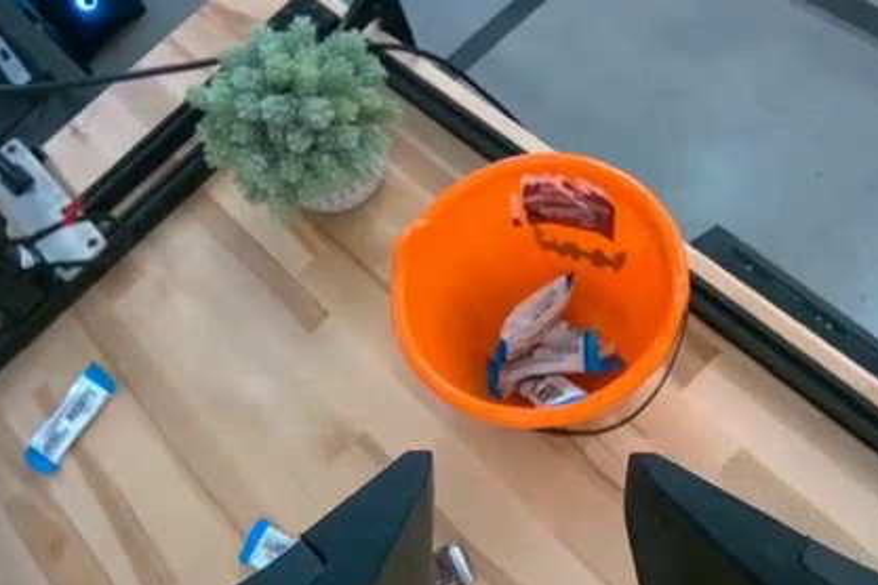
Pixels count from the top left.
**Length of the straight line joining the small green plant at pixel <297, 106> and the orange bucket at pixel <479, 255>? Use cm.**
17 centimetres

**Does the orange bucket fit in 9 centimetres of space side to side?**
no

